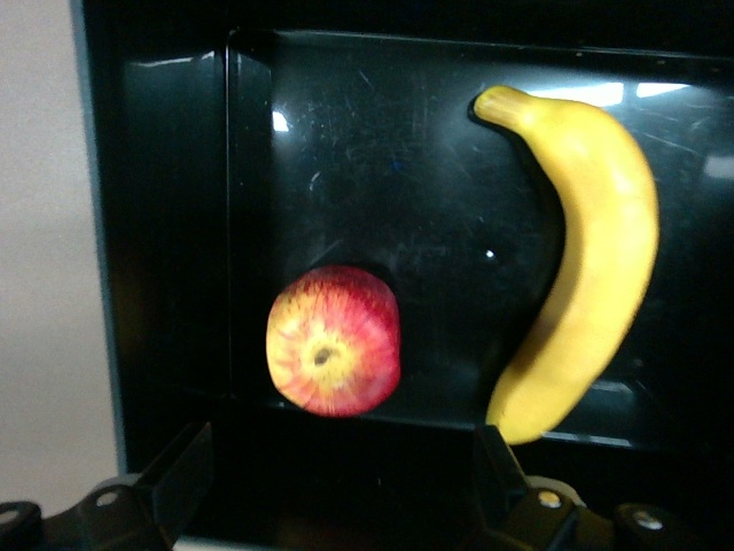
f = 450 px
**Question:** Give an estimate of the distance between the apple located at (333, 341) and the tray floor located at (390, 173). [cm]
**Answer:** 9.7 cm

**Question:** How far into the scene is the apple located at (333, 341), counting from the camera? [cm]
**Answer:** 19.8 cm

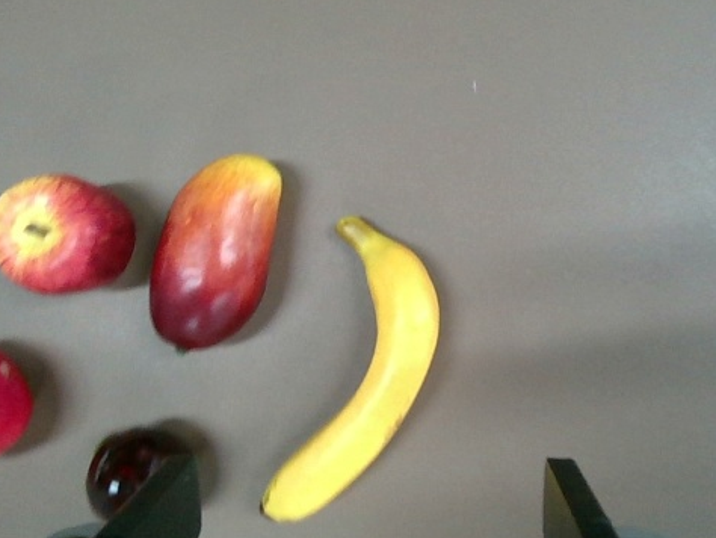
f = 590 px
**Question:** Give an estimate of the distance between the apple located at (59, 230) and the small dark fruit located at (126, 467). [cm]
**Answer:** 13.8 cm

**Question:** How far into the scene is the banana located at (373, 369), counting from the camera? [cm]
**Answer:** 34.5 cm

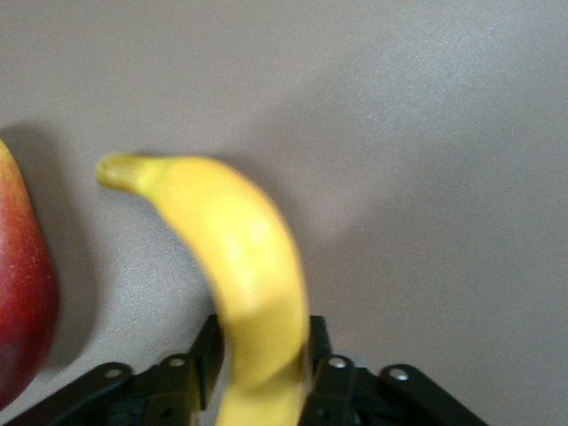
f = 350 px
**Question:** Give an estimate of the distance between point (401, 134) and the banana located at (240, 256). [cm]
**Answer:** 10.0 cm

**Question:** How far into the scene is the banana located at (240, 256), counting from the camera? [cm]
**Answer:** 13.1 cm

